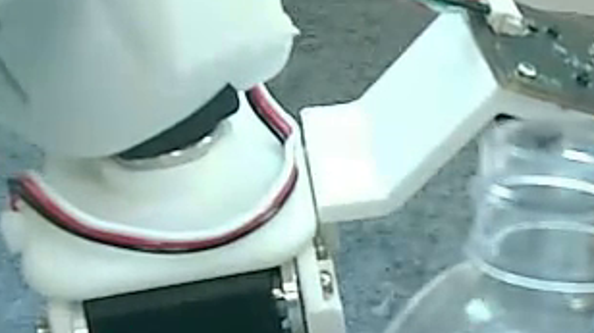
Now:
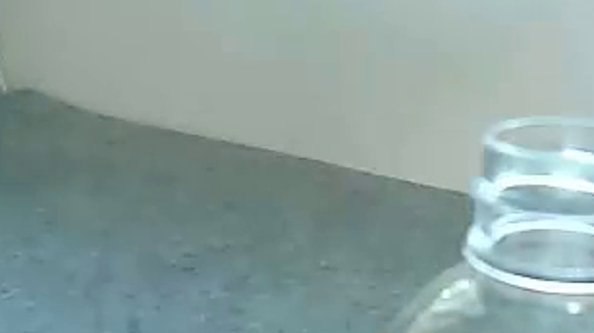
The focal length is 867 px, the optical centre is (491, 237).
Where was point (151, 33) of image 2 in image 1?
out of view
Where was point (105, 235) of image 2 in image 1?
out of view
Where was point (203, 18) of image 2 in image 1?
out of view
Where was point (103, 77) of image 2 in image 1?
out of view
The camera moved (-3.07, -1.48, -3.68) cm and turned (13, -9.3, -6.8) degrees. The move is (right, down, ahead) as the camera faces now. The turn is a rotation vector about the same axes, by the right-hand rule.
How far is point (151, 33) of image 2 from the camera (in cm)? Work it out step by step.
Same point in image 1: out of view, so can't triangulate
Estimated depth ≈ 63.2 cm
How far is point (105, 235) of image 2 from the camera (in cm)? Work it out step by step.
Same point in image 1: out of view, so can't triangulate
Estimated depth ≈ 49.3 cm
